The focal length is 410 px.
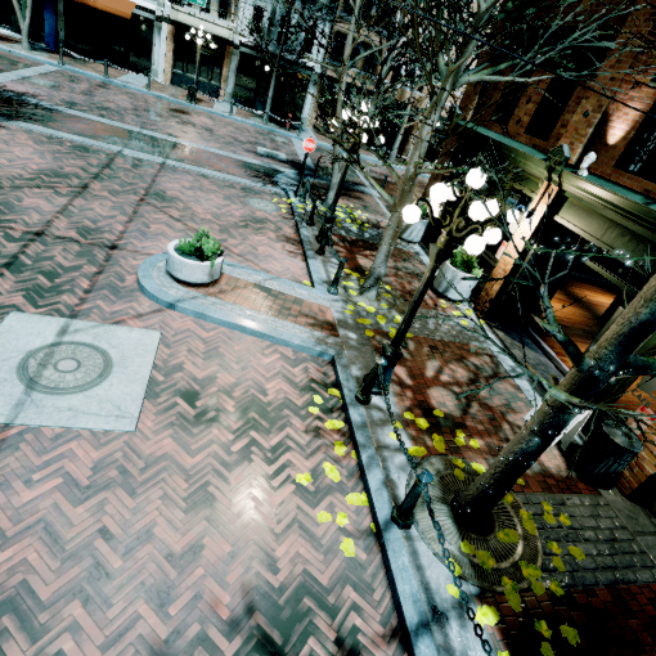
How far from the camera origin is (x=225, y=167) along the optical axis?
15.1 metres

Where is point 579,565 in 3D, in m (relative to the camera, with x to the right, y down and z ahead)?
(3.20, 3.02, 5.24)

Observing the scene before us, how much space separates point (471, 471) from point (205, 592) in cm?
388

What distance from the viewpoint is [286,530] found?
4.64 meters

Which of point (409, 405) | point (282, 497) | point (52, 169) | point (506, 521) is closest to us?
point (282, 497)

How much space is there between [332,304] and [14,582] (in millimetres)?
6532

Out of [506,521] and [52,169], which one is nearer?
[506,521]

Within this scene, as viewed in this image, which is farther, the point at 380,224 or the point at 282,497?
the point at 380,224

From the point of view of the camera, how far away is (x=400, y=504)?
4928 millimetres

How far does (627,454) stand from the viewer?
20.2 feet

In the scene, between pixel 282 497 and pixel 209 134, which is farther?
pixel 209 134

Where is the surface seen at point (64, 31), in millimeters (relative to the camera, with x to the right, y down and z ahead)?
(-14822, -16740, 23194)

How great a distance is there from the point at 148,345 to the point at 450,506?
16.1 feet

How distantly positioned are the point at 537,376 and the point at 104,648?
411cm

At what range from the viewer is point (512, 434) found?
278 inches

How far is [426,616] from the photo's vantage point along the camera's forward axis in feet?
13.7

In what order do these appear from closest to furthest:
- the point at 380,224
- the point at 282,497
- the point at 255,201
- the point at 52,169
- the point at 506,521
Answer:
the point at 282,497 → the point at 506,521 → the point at 52,169 → the point at 255,201 → the point at 380,224

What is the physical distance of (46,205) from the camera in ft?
29.4

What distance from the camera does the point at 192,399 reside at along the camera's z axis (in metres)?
5.77

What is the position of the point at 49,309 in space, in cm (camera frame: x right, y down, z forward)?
(-427, -29, 639)

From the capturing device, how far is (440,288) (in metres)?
10.8

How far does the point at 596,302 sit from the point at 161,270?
47.5ft

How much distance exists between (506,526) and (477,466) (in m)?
0.93
